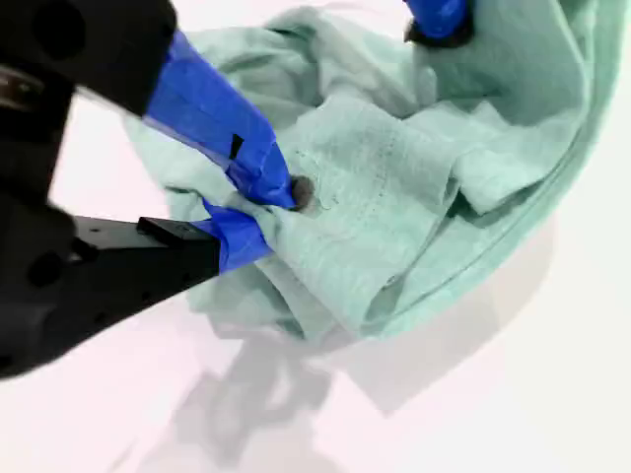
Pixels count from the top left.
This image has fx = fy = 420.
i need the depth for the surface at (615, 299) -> 139 millimeters
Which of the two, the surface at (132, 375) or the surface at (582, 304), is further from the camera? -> The surface at (132, 375)
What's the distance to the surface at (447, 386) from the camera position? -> 147 millimeters
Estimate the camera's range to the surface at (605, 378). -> 131 millimeters
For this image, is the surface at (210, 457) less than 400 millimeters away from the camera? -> Yes
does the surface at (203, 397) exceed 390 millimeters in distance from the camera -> No
